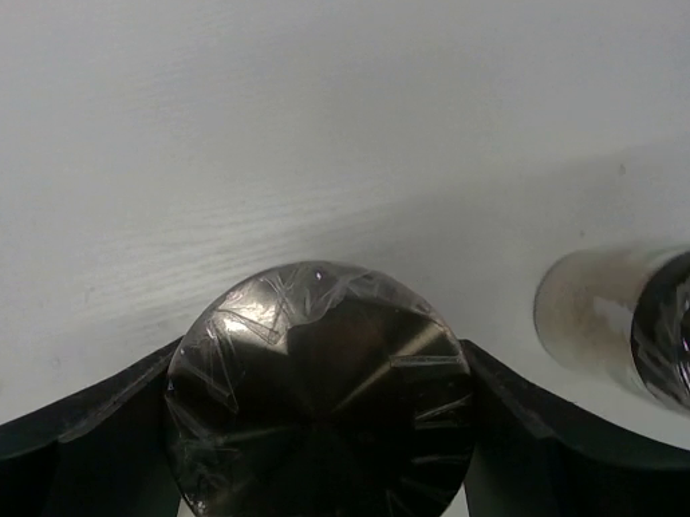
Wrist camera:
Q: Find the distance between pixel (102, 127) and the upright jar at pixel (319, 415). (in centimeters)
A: 21.0 centimeters
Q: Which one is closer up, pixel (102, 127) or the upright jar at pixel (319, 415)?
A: The upright jar at pixel (319, 415)
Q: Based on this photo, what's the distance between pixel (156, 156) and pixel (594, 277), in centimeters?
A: 20.8 centimeters
